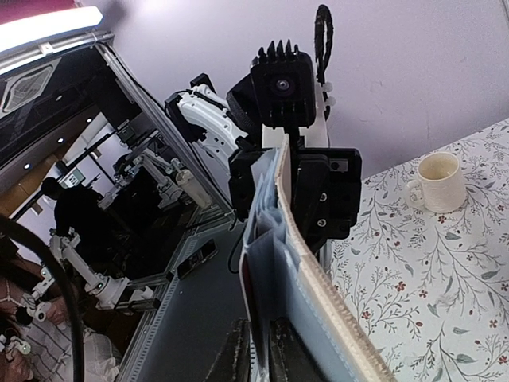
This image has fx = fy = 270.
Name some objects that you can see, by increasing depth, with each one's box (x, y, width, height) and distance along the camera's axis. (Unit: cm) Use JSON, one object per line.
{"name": "cream mug", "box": [404, 152, 63, 61], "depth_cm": 41.8}
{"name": "black smartphone", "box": [177, 240, 41, 39], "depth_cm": 84.6}
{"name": "clear plastic bottle", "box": [176, 169, 36, 40], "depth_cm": 106.9}

